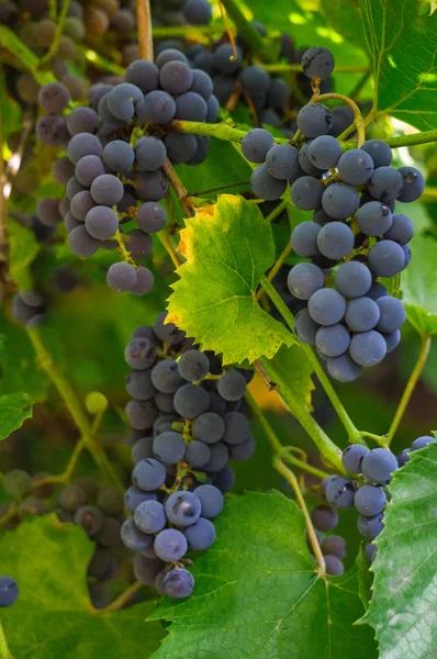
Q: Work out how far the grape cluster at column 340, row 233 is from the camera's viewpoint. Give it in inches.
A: roughly 17.2 inches
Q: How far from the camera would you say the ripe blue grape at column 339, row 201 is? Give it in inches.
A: roughly 17.4 inches
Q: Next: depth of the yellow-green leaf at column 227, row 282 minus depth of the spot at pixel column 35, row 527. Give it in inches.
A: roughly -4.5 inches
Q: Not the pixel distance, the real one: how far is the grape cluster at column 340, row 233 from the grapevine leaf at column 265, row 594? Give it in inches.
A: roughly 6.5 inches
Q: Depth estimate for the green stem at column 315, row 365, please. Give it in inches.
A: roughly 19.7 inches
